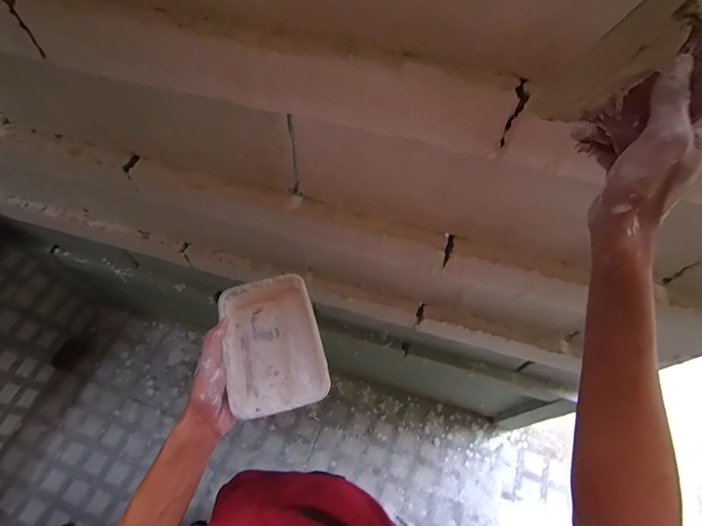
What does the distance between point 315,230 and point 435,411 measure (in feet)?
3.792

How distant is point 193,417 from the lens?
1.282 feet

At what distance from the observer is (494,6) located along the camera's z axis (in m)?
0.375

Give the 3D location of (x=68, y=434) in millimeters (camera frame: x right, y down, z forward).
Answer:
(-1083, 658, 1363)

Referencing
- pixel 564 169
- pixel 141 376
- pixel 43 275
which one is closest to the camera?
pixel 564 169

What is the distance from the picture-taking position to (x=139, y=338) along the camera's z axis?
5.120 feet

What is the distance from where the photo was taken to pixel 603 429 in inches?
11.29

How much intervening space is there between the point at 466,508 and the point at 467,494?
0.048m

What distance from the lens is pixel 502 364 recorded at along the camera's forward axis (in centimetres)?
103.2

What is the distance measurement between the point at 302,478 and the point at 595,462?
15.39 inches

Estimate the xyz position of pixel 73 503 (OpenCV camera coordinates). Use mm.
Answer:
(-968, 837, 1239)

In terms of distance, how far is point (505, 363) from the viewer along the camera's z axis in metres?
1.026

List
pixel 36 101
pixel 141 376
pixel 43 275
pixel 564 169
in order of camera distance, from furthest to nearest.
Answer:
1. pixel 141 376
2. pixel 43 275
3. pixel 36 101
4. pixel 564 169

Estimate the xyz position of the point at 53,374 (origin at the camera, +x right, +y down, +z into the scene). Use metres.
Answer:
(-1.206, 0.453, 1.441)

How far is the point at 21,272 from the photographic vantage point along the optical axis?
1.219 meters

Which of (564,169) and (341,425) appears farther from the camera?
(341,425)

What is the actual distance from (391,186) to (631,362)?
0.383 meters

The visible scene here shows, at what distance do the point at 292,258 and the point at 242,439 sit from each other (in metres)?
0.942

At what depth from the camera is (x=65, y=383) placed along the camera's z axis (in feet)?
4.753

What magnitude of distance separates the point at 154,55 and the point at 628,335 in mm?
595

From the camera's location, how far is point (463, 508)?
4.419ft

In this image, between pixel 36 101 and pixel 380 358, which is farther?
pixel 380 358

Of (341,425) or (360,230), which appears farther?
(341,425)
